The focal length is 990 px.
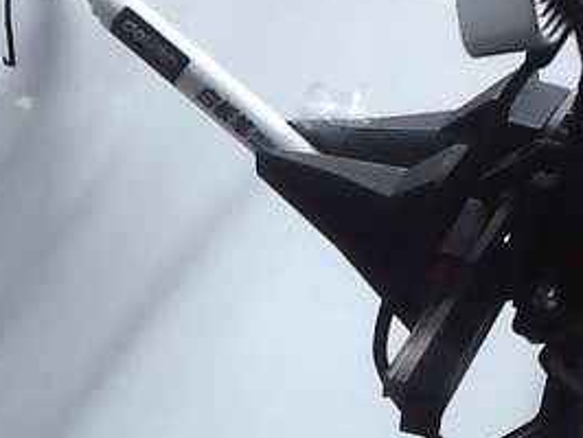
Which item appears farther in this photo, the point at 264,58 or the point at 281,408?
the point at 281,408

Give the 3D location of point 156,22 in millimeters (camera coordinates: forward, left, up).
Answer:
(353, 47, 68)

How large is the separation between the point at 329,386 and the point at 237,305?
102mm

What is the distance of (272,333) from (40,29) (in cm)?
20.5

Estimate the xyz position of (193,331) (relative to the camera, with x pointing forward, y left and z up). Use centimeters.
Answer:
(45.9, 4.5, -5.2)

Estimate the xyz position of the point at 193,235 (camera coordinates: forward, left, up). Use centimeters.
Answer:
(43.4, 4.3, -0.7)

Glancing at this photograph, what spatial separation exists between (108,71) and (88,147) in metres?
0.030

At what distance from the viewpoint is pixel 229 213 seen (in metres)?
0.442

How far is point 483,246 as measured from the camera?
28.1cm

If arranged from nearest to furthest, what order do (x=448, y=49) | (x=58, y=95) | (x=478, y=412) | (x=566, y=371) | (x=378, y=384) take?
(x=566, y=371)
(x=58, y=95)
(x=448, y=49)
(x=378, y=384)
(x=478, y=412)

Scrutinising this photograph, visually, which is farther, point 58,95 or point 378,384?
point 378,384

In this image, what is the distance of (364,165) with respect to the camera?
1.045 ft

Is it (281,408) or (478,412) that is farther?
(478,412)

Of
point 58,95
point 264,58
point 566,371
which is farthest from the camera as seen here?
point 264,58

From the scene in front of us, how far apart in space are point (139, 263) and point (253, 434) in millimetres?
144

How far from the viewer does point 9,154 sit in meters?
0.363

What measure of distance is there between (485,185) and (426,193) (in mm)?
18

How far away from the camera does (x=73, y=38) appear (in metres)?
0.360

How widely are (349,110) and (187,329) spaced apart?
4.94 inches

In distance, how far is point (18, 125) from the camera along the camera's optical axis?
1.181 ft

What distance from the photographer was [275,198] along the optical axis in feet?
1.497

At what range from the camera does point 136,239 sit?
0.415 meters

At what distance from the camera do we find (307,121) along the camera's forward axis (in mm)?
344
